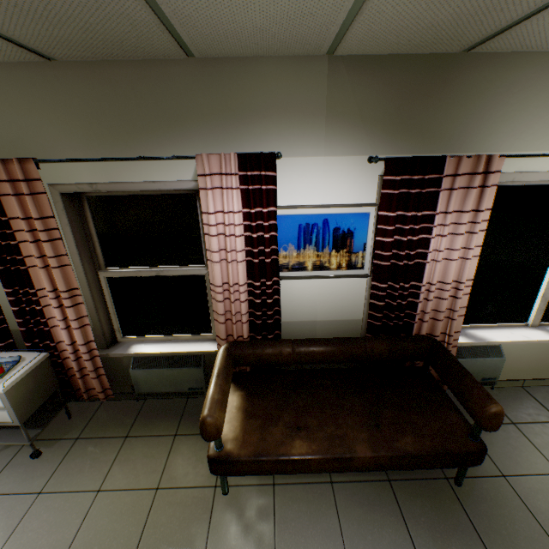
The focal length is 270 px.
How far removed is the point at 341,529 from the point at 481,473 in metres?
1.37

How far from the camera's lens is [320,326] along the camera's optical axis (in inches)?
116

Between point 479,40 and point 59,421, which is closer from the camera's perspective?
point 479,40

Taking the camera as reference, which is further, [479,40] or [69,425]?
[69,425]

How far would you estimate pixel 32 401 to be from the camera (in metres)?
2.55

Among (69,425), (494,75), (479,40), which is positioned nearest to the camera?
(479,40)

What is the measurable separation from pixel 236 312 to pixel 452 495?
237 cm

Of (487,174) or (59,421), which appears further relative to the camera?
(59,421)

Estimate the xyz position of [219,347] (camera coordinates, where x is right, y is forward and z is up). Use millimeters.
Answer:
(-574, 2850, -761)

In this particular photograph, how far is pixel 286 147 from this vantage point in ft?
7.48

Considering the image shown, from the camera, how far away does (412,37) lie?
5.75ft

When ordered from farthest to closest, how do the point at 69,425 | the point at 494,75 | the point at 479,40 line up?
the point at 69,425, the point at 494,75, the point at 479,40

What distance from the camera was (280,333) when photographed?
9.21 feet

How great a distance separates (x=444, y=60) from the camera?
2.07 meters

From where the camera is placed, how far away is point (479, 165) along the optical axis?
2.20 m

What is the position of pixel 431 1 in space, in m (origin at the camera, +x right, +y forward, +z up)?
(0.77, 1.35, 1.35)

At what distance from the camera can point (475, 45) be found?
1.95 meters

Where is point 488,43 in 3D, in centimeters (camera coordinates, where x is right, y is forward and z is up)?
(146, 188, 158)

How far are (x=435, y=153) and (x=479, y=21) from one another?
34.5 inches

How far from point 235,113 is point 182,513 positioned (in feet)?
10.5

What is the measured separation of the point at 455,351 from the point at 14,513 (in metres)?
4.28

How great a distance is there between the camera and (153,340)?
10.2ft

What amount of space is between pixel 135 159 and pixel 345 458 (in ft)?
9.17
